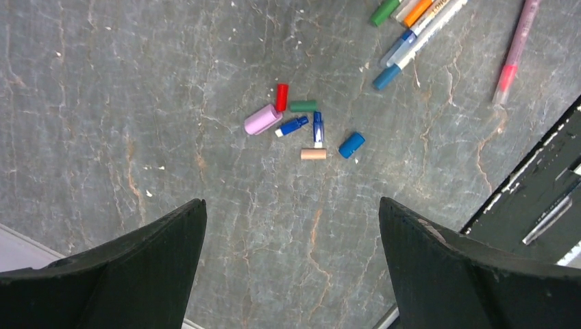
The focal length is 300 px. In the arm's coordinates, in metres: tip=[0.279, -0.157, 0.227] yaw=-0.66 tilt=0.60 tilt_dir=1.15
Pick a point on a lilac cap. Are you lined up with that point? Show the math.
Lilac cap: pixel (267, 116)
Where the gripper would land if lowered vertically: (320, 128)
Offset right in the image ~ -0.061 m
Offset up in the image ~ 0.015 m
Image right, in the arm's axes = (cos(yaw), sin(yaw)) = (cos(-0.66), sin(-0.66)) = (0.790, -0.613)
Image up, in the arm's axes = (-sin(yaw), cos(yaw)) = (0.613, 0.790)
Move = offset right * image right + offset up * image up = -0.061 * (0.790, -0.613) + 0.015 * (0.613, 0.790) = (-0.039, 0.049) m
New position = tip + move = (0.279, -0.157) + (-0.039, 0.049) = (0.240, -0.108) m
Distance to move = sqrt((-0.039)**2 + 0.049**2) = 0.063 m
Lined up (within 0.02 m)? 0.063 >= 0.02, so no
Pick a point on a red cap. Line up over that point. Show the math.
Red cap: pixel (283, 87)
Where the gripper would land if lowered vertically: (320, 128)
Offset right in the image ~ -0.044 m
Offset up in the image ~ 0.047 m
Image right, in the arm's axes = (cos(yaw), sin(yaw)) = (cos(-0.66), sin(-0.66)) = (0.790, -0.613)
Image up, in the arm's axes = (-sin(yaw), cos(yaw)) = (0.613, 0.790)
Move = offset right * image right + offset up * image up = -0.044 * (0.790, -0.613) + 0.047 * (0.613, 0.790) = (-0.006, 0.064) m
New position = tip + move = (0.279, -0.157) + (-0.006, 0.064) = (0.273, -0.093) m
Distance to move = sqrt((-0.006)**2 + 0.064**2) = 0.064 m
Lined up before moving (within 0.02 m)? 0.064 >= 0.02, so no
